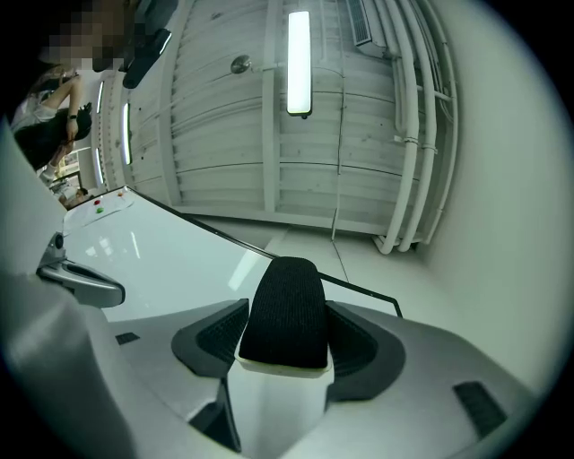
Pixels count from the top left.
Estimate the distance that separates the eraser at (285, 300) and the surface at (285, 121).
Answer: 1.55 m
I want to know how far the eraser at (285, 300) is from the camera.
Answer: 0.10 m
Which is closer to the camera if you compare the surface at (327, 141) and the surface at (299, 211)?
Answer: the surface at (327, 141)
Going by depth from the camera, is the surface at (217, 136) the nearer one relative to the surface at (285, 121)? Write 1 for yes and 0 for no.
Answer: 0
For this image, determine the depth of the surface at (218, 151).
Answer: 1.42 m
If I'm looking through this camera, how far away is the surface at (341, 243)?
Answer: 1.28 m
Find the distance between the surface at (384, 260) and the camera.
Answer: 1.02 m
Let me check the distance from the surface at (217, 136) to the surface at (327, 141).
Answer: 1.28 m
